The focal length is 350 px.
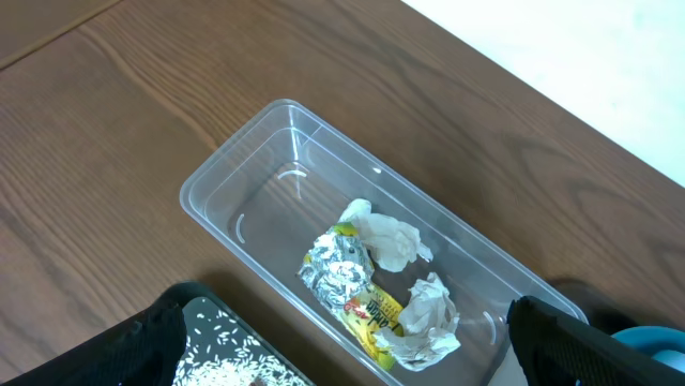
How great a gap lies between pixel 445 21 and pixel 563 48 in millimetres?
160

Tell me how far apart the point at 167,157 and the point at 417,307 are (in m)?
0.310

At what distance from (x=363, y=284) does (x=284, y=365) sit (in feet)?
0.334

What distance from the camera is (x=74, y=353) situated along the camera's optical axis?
2.55 inches

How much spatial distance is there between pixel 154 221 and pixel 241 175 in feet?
0.365

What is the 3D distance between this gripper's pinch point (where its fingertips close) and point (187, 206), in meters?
0.211

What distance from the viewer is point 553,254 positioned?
0.386m

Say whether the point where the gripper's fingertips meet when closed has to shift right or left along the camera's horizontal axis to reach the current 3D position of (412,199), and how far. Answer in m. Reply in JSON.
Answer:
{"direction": "right", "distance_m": 0.059}

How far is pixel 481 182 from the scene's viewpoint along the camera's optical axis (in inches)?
16.21

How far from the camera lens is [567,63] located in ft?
1.397

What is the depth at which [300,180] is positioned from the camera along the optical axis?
15.36 inches

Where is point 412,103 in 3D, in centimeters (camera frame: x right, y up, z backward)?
(8.7, 11.6, -44.6)

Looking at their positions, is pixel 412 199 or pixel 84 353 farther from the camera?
pixel 412 199

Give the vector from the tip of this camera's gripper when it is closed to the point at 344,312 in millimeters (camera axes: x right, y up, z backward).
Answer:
(0, -76, -226)

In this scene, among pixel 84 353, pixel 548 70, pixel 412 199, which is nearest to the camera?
pixel 84 353

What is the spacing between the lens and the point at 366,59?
46.6 cm

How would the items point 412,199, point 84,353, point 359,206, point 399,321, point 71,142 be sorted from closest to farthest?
point 84,353 < point 412,199 < point 399,321 < point 359,206 < point 71,142

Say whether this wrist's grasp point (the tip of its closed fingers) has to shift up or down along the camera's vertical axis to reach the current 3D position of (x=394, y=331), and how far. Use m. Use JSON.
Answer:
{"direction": "down", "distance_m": 0.093}

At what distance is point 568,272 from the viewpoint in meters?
0.380

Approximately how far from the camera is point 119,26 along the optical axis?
1.469 ft

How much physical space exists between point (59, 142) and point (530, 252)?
0.536 meters

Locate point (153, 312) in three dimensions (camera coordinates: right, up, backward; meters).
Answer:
(-0.047, -0.029, -0.084)

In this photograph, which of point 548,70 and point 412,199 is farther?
point 548,70

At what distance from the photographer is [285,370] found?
312mm

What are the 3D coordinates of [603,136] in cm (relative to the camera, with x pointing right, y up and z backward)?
(34.2, 7.6, -45.6)

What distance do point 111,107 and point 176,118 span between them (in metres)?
0.076

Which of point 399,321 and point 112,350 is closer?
point 112,350
